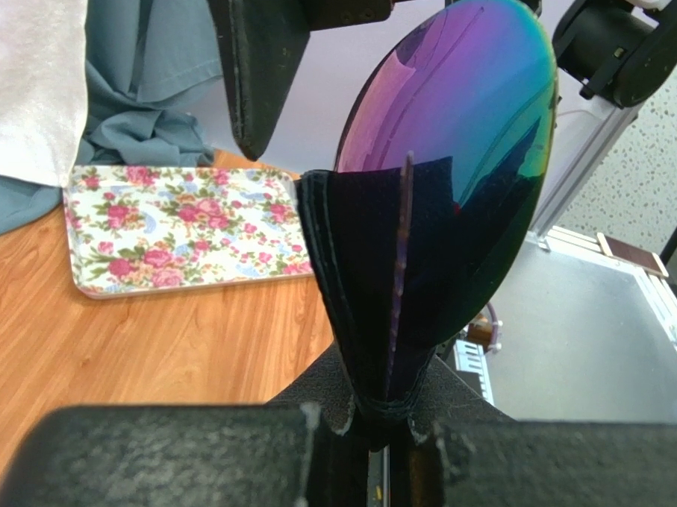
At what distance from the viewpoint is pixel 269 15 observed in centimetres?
17.6

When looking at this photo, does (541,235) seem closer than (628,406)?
No

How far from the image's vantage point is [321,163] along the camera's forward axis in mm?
805

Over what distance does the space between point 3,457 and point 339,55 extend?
0.599 meters

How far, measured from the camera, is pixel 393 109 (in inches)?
3.48

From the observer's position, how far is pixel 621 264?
0.901 metres

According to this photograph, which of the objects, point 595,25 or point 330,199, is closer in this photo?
point 330,199

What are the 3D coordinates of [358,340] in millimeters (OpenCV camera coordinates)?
(4, 15, 82)

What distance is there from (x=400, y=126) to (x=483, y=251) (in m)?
0.026

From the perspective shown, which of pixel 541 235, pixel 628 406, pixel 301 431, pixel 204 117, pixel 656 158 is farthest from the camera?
pixel 656 158

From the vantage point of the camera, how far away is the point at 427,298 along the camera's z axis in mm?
81

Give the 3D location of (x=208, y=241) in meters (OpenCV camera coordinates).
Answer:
(-0.159, -0.014, 0.616)

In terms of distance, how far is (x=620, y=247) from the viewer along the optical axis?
94.6 centimetres

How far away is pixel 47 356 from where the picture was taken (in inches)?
18.01

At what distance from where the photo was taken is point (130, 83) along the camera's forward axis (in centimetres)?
62.3

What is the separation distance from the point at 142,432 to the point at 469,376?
1.926ft

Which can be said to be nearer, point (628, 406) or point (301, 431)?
point (301, 431)

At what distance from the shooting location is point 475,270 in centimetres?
8.2

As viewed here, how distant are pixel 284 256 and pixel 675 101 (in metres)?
2.284

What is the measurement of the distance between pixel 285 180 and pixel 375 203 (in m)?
0.685

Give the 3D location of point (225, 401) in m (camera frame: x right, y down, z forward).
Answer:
(-0.107, 0.141, 0.473)

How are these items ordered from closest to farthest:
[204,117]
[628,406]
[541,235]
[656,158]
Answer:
[628,406] → [204,117] → [541,235] → [656,158]

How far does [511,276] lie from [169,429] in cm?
78.2
